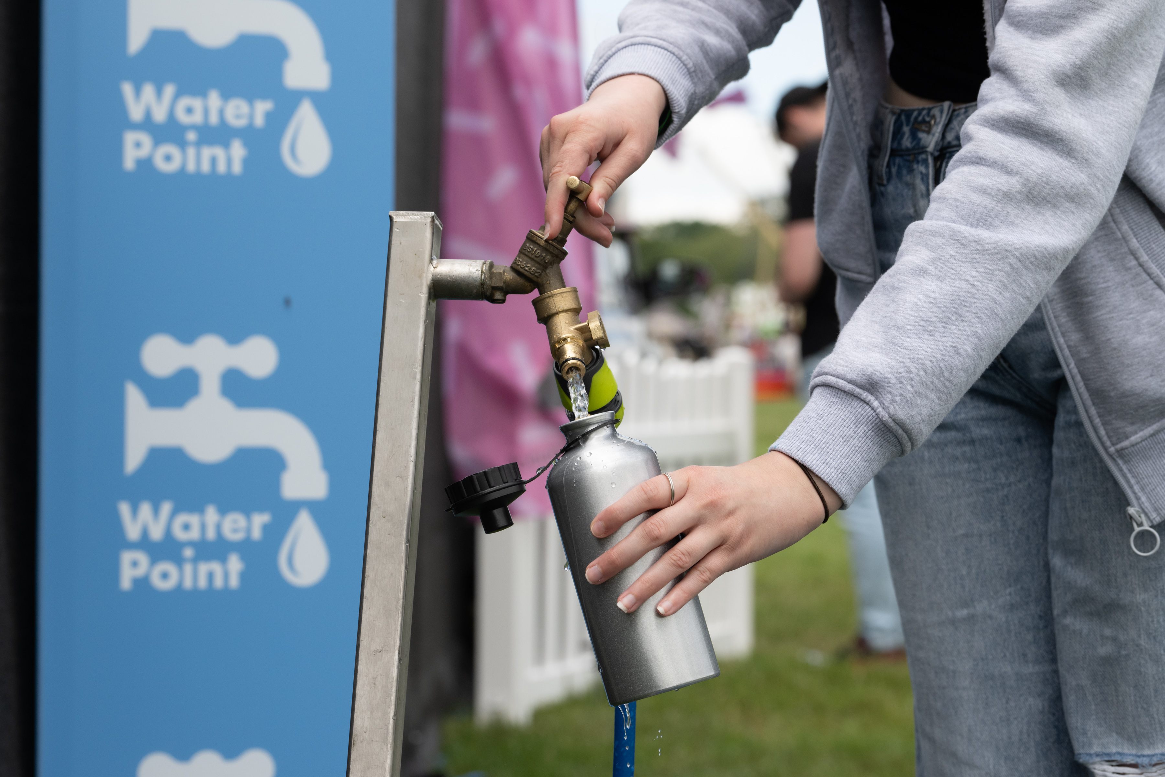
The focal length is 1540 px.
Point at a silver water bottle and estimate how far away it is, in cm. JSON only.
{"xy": [616, 632], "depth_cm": 111.3}
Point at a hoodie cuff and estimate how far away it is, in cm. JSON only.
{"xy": [840, 440], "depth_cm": 106.7}
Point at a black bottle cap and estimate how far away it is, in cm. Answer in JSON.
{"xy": [487, 495], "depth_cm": 118.2}
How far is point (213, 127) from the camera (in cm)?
171.9
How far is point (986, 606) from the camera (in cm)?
137.3
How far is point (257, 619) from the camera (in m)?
1.73
